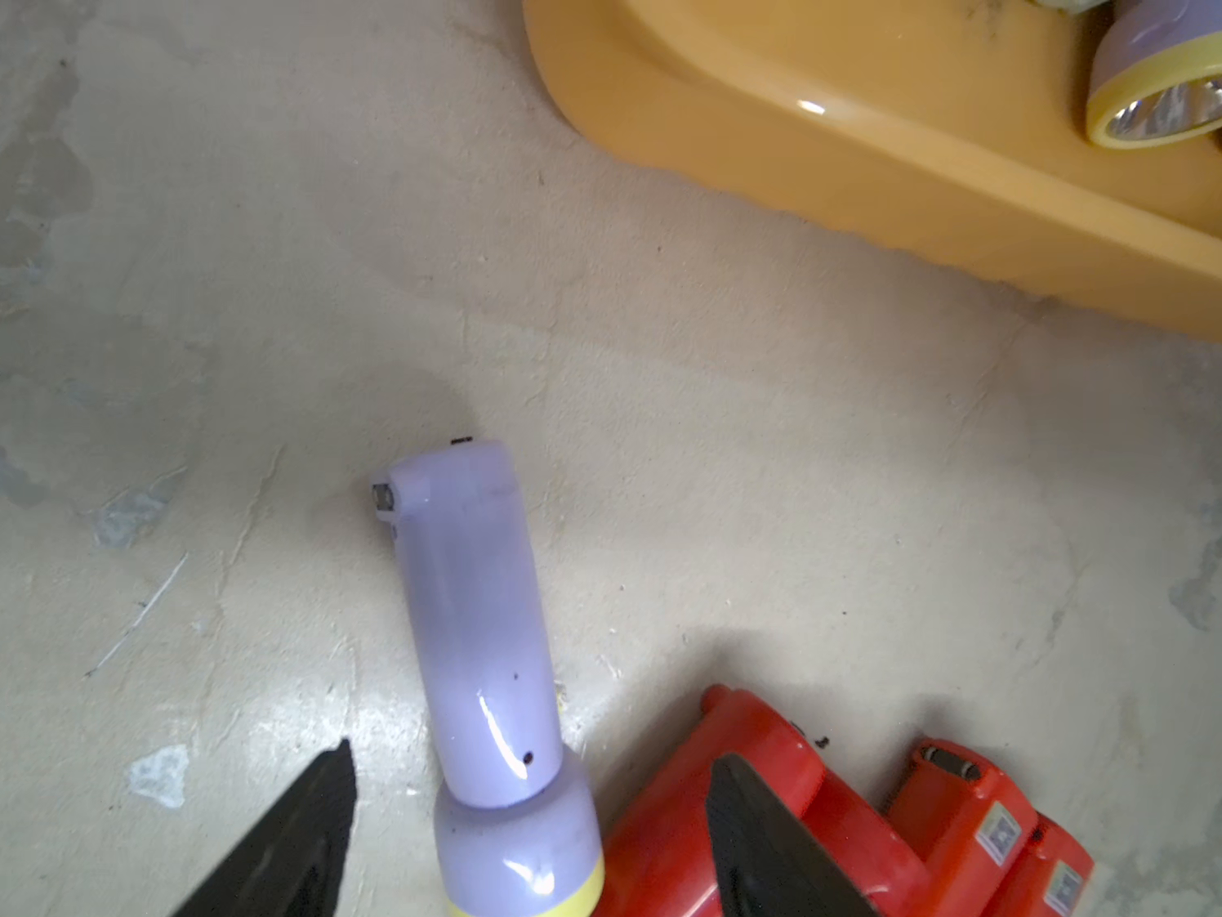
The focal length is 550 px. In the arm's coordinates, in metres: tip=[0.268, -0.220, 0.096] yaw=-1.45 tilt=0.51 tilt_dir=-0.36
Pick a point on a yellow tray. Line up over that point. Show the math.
Yellow tray: pixel (971, 79)
Spot straight below the gripper: (494, 689)
Error right in the image ≈ 0.179 m
Error up in the image ≈ 0.181 m
Image right, in the arm's axes = (cos(yaw), sin(yaw)) = (cos(-1.45), sin(-1.45)) = (0.121, -0.993)
Image up, in the arm's axes = (-sin(yaw), cos(yaw)) = (0.993, 0.121)
Move = error right × image right + error up × image up = 0.179 × (0.121, -0.993) + 0.181 × (0.993, 0.121) = (0.201, -0.156) m
New position = tip + move = (0.268, -0.220) + (0.201, -0.156) = (0.469, -0.376) m
Distance to move = √(0.201² + (-0.156)²) = 0.254 m
Already lined up (within 0.02 m)? 0.254 ≥ 0.02, so no
